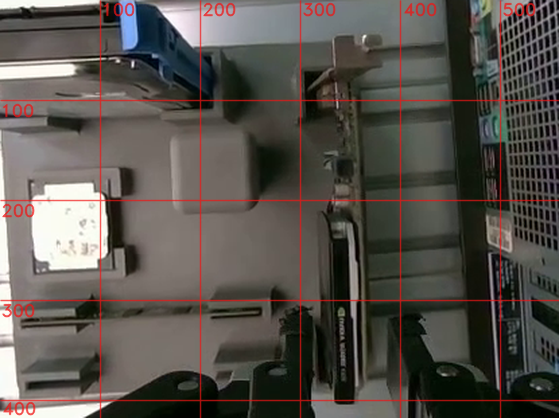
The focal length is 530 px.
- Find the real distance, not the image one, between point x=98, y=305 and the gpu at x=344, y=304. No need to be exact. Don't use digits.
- Six inches.
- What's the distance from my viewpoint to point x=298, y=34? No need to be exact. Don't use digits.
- Thirteen inches.
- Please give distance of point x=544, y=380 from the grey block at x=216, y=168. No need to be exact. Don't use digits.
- Five inches.
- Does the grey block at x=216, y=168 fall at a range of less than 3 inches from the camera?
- No.
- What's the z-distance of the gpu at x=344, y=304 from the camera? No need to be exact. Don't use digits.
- Ten inches.
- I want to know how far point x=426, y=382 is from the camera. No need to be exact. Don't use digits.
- Four inches.
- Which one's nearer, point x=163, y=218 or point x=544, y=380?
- Point x=544, y=380.
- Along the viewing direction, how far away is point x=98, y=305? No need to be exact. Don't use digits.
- Thirteen inches.
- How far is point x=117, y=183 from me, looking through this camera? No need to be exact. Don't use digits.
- Twelve inches.
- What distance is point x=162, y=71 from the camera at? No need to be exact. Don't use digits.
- Eight inches.
